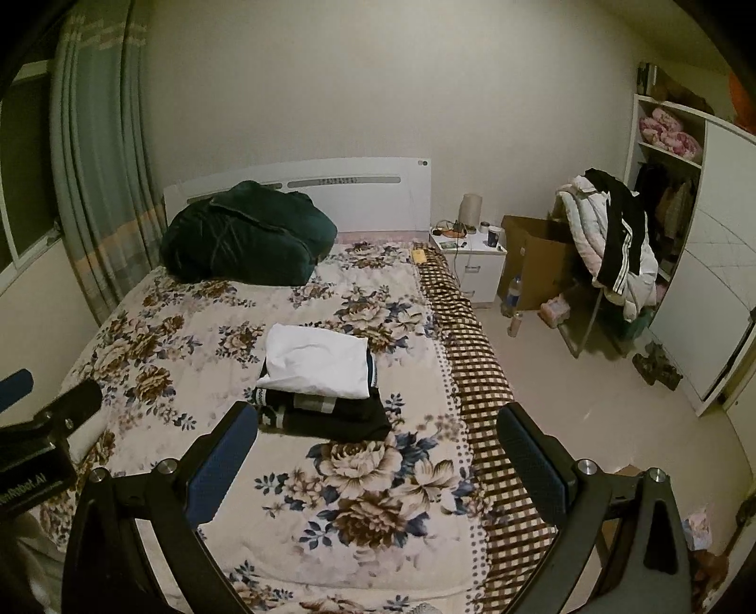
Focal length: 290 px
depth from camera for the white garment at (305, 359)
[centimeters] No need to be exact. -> around 61 cm
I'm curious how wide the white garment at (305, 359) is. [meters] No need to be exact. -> around 0.23 m
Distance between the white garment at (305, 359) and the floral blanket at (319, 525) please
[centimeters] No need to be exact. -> around 36 cm
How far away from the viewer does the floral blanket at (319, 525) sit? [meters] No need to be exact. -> around 0.46 m
